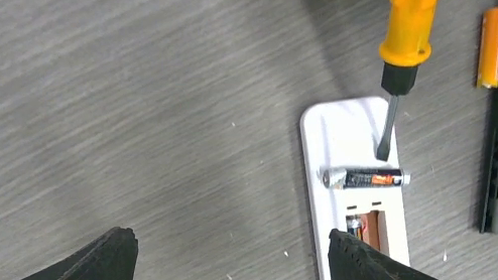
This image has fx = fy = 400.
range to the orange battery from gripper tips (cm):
19
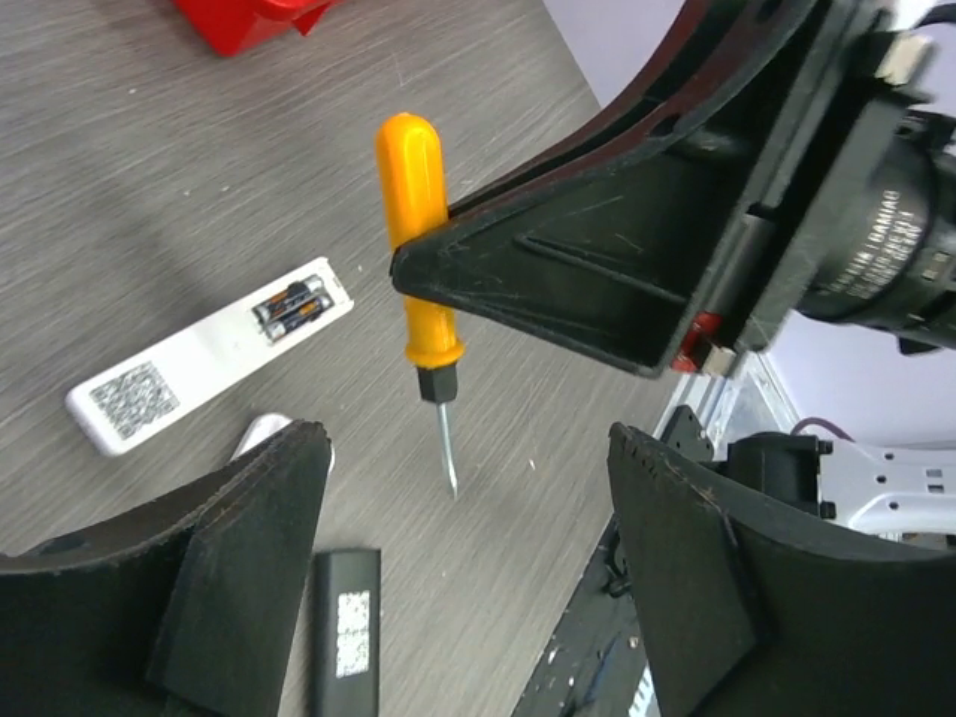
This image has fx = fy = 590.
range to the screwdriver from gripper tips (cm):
8
